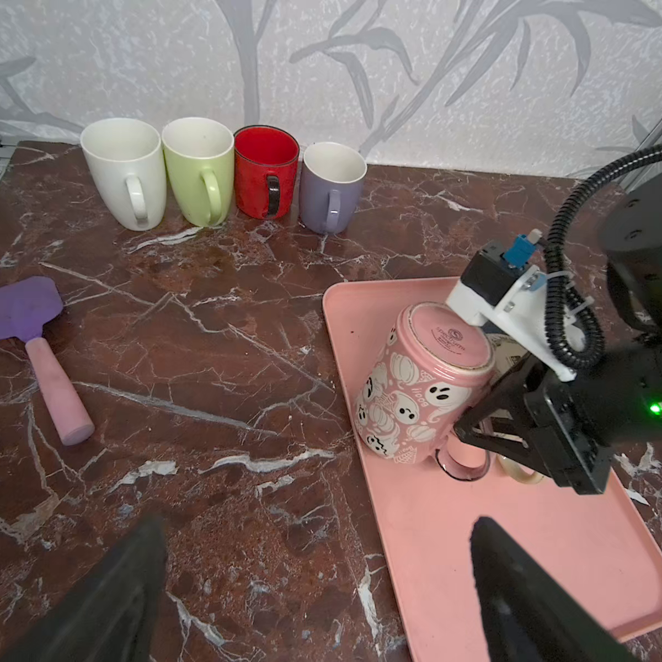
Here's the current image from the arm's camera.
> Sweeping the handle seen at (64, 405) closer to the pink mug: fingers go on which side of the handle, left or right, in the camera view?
Left.
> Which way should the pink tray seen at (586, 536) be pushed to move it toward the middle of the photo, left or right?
Left.
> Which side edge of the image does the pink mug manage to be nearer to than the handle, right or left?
Right.
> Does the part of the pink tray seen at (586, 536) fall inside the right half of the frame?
Yes.
